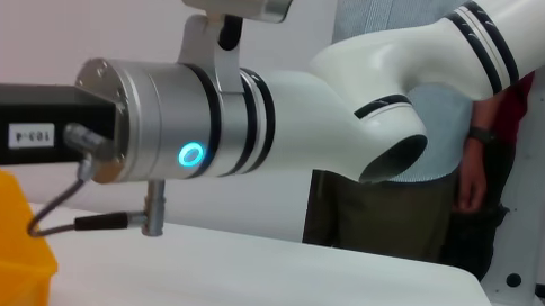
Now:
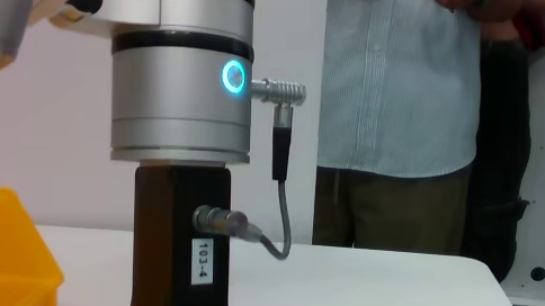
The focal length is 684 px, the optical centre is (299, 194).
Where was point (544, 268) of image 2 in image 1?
[520, 275]
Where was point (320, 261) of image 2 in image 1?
[310, 261]
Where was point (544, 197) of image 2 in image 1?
[525, 205]
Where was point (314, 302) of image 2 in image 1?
[304, 304]
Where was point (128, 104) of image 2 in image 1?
moved
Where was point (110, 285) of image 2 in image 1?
[100, 273]
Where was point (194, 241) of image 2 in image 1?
moved
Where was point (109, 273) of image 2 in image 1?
[98, 260]
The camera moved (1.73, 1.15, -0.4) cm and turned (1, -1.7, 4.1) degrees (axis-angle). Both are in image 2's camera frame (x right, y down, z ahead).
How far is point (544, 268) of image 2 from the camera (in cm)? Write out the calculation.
Match in image 1: (520, 275)
Lens distortion: small
Corrected for the turn = (520, 275) rotated by (-1, 1.7, -4.1) degrees = (549, 271)
Disparity in x = 549 - 544 = 5 px, too small to triangulate
Estimated depth ≈ 199.2 cm
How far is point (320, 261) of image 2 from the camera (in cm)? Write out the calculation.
Match in image 1: (310, 261)
Lens distortion: small
Corrected for the turn = (310, 261) rotated by (-1, 1.7, -4.1) degrees = (336, 271)
Disparity in x = 336 - 320 = 16 px
Pixels from centre = 336 - 299 = 37 px
Depth = (focal length * move right - pixels from centre * move ahead) / disparity = (684 * 1.73 - 37 * (-0.4)) / 16 = (1183.32 - (-14.8)) / 16 = 1198.12 / 16 = 74.9 cm
